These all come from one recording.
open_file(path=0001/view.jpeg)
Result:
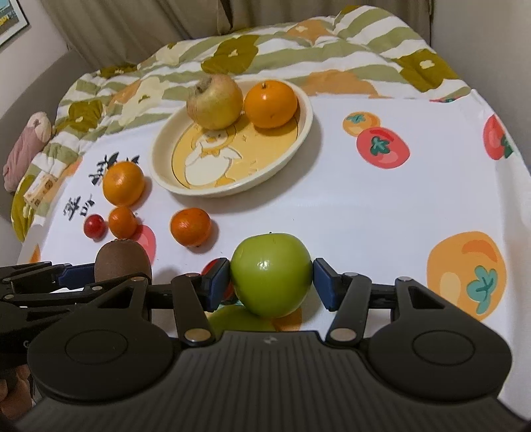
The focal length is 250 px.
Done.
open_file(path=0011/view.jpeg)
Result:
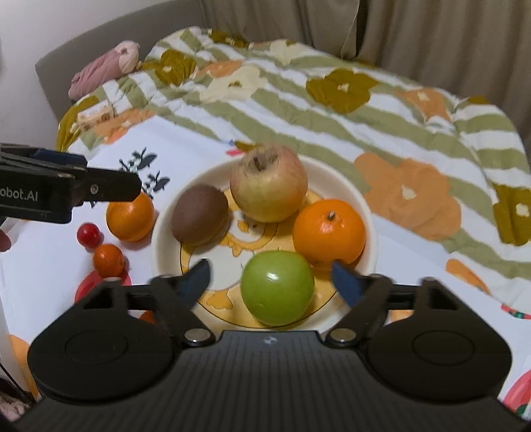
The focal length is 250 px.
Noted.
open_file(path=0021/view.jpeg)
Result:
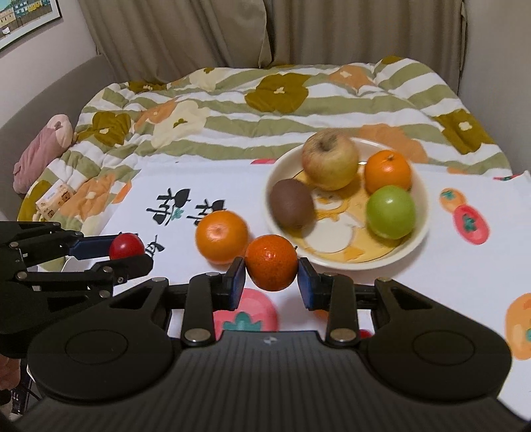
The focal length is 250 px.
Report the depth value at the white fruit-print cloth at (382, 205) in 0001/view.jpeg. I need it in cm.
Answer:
about 21.0 cm
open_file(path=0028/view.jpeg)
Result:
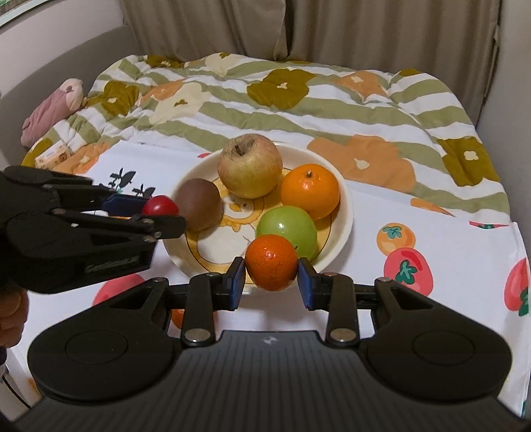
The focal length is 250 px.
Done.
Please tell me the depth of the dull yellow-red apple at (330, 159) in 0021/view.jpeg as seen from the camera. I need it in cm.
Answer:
about 26.4 cm
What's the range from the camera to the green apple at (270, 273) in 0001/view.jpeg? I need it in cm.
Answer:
about 12.4 cm
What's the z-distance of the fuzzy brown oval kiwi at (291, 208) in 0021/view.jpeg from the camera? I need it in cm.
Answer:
about 25.9 cm
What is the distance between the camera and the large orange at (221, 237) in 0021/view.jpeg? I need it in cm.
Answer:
about 24.5 cm
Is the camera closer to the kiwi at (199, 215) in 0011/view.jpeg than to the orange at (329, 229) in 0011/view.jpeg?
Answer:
nope
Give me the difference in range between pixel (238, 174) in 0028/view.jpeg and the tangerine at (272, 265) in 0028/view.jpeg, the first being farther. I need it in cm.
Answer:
about 11.7 cm
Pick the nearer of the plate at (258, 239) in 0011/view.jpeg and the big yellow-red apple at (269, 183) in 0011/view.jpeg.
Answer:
the big yellow-red apple
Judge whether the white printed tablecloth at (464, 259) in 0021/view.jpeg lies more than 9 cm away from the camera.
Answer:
yep
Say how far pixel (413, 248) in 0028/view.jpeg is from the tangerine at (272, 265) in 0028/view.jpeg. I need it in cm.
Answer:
about 19.0 cm
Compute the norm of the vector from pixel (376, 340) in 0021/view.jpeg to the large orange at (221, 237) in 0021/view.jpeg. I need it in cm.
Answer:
about 20.7 cm
